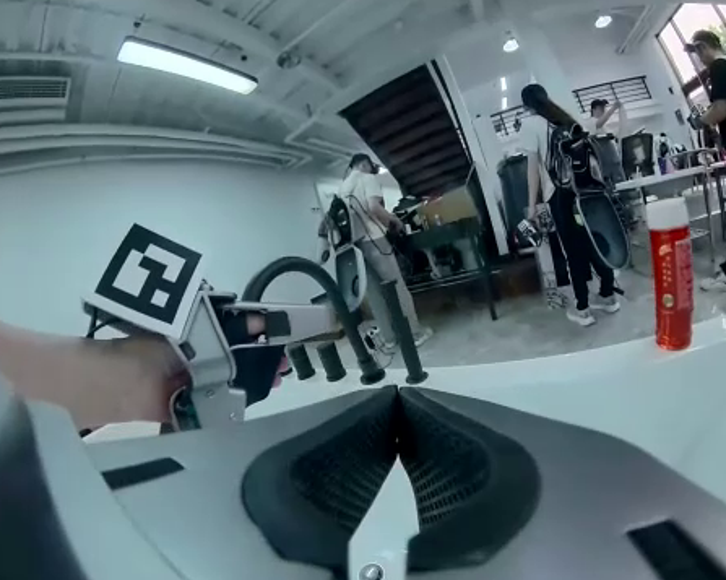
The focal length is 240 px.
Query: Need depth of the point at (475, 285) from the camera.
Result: 2.61 meters
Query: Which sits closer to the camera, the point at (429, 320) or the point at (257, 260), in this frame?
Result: the point at (429, 320)
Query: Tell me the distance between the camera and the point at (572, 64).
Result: 1.95 meters
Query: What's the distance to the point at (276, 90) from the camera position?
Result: 2.57 meters
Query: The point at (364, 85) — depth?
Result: 2.65 meters
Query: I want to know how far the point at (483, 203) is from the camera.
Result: 2.57 meters
